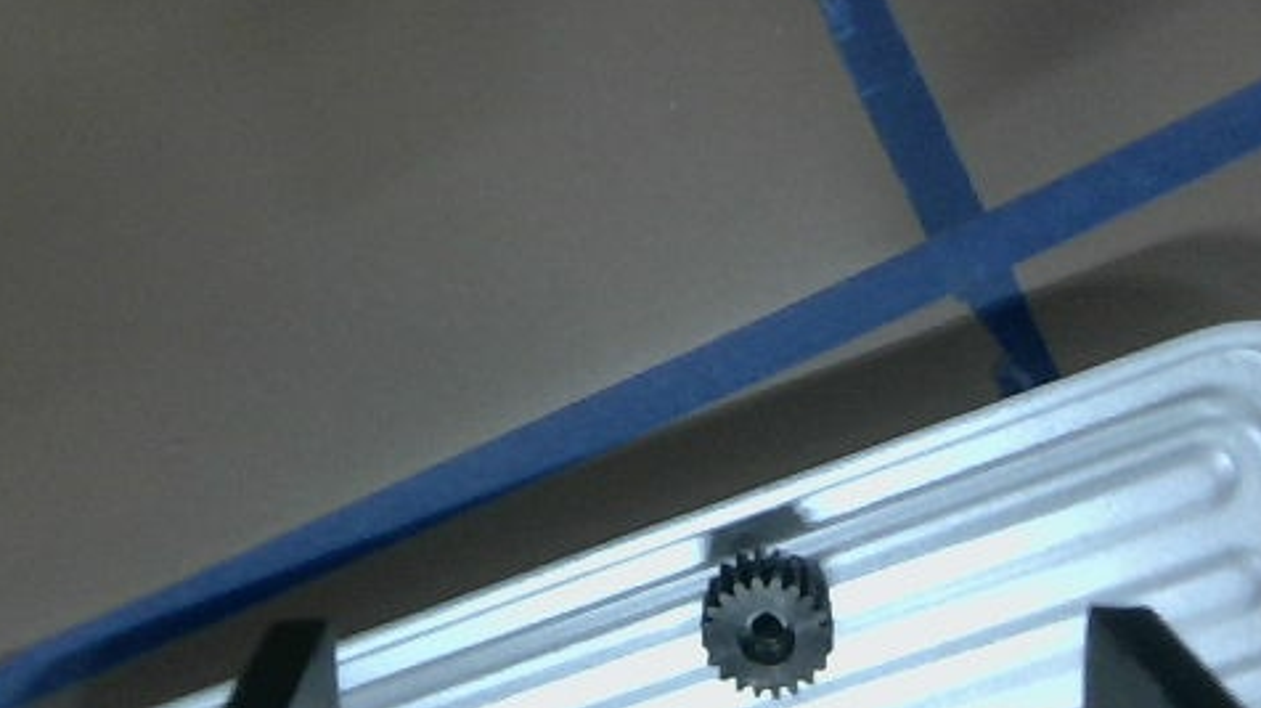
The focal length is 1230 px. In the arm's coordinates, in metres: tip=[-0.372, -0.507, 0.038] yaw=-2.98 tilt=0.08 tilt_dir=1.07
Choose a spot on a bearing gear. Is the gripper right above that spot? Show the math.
Bearing gear: at (769, 629)
Going straight down, the gripper lands at: (697, 480)
Offset right in the image ~ 0.012 m
Offset up in the image ~ -0.021 m
Image right, in the arm's axes = (cos(yaw), sin(yaw)) = (cos(-2.98), sin(-2.98)) = (-0.987, -0.161)
Image up, in the arm's axes = (-sin(yaw), cos(yaw)) = (0.161, -0.987)
Move = offset right * image right + offset up * image up = 0.012 * (-0.987, -0.161) + (-0.021) * (0.161, -0.987) = (-0.015, 0.019) m
Goal = tip + move = (-0.372, -0.507) + (-0.015, 0.019) = (-0.387, -0.488) m
Length of the move = sqrt((-0.015)**2 + 0.019**2) = 0.024 m
Lined up (within 0.02 m)? 0.024 >= 0.02, so no
